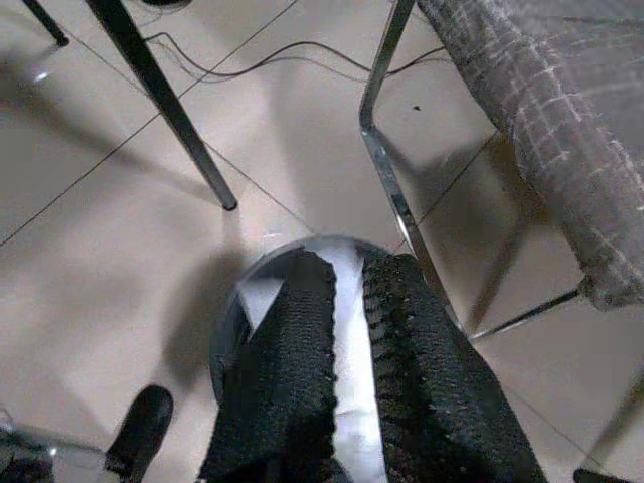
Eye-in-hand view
Checking pixel [289, 234] against pixel [594, 102], the one with less depth is pixel [594, 102].
The scene depth at pixel [117, 74] is 873 millimetres.
Measured from the camera, pixel [623, 454] is 605 millimetres away.
Measured from the camera, pixel [617, 77] is 316 millimetres away.
